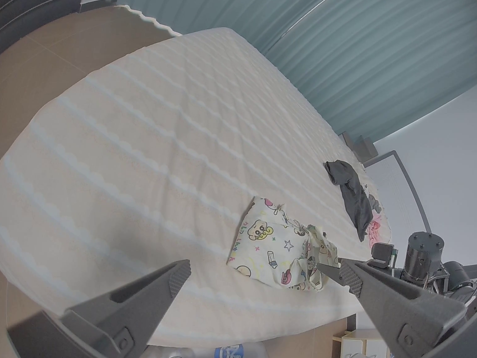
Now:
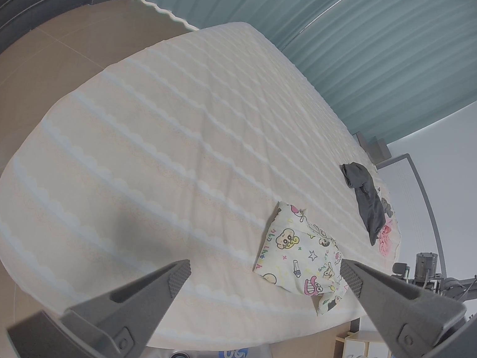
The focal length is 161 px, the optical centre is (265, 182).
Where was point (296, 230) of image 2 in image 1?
[270, 221]
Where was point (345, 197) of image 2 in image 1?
[330, 194]
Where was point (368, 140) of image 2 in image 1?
[355, 139]
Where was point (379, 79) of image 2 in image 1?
[362, 79]
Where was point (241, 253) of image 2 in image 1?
[214, 246]
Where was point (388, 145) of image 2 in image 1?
[375, 143]
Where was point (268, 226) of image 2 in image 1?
[241, 220]
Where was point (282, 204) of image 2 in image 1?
[257, 198]
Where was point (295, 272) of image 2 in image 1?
[271, 263]
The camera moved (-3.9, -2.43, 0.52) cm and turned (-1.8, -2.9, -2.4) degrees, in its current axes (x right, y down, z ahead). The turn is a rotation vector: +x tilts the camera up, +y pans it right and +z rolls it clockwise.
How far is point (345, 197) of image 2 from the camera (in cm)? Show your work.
Same point in image 1: (330, 194)
Lens distortion: too large to triangulate
Depth ≈ 71.0 cm
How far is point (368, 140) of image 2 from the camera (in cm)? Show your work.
Same point in image 1: (355, 139)
Lens distortion: too large to triangulate
Depth ≈ 188.1 cm
